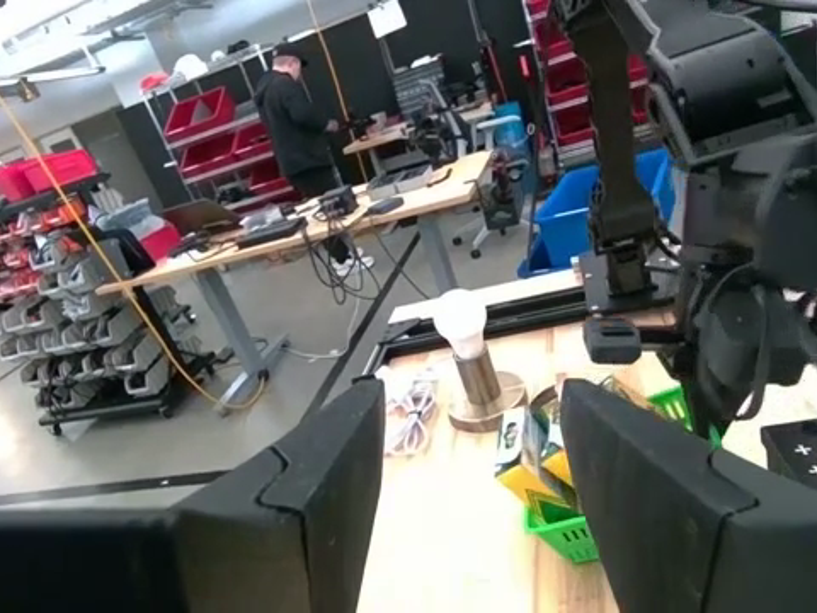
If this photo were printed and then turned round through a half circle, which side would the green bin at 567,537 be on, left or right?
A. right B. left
B.
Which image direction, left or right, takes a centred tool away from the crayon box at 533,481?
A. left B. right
A.
